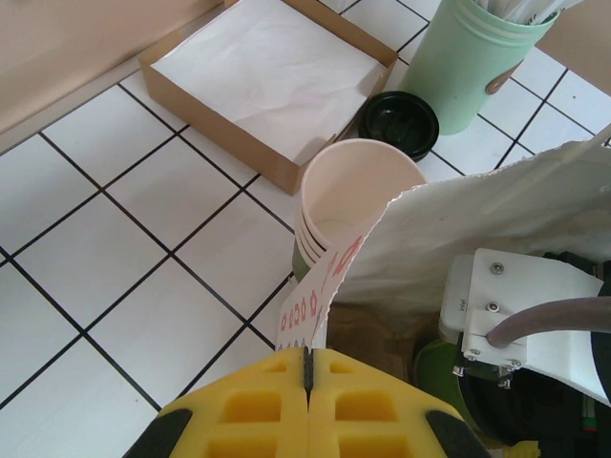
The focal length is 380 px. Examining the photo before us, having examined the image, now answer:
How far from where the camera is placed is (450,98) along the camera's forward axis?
423mm

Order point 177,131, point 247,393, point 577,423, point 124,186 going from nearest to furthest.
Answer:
point 247,393
point 577,423
point 124,186
point 177,131

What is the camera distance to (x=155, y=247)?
0.364 m

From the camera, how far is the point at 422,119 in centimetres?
44.1

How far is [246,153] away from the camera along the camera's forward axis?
39.4 cm

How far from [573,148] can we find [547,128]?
0.471 meters

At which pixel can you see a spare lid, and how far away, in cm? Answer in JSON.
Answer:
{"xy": [399, 122], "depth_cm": 44.7}

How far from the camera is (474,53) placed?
36.8 cm

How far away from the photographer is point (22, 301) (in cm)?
32.8

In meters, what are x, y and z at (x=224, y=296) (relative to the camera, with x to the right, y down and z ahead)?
(-0.074, 0.061, 0.356)

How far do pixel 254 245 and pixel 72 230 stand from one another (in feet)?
0.572

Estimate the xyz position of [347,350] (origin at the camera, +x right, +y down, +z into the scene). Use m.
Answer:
(0.039, 0.105, 0.332)

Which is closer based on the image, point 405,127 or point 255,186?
point 255,186

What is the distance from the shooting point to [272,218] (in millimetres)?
394

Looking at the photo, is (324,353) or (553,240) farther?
(553,240)

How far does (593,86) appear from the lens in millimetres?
563

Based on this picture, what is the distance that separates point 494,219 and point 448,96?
1.020 ft

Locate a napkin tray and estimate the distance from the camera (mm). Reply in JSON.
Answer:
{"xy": [267, 81], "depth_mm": 419}

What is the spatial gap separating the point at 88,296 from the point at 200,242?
11.0cm
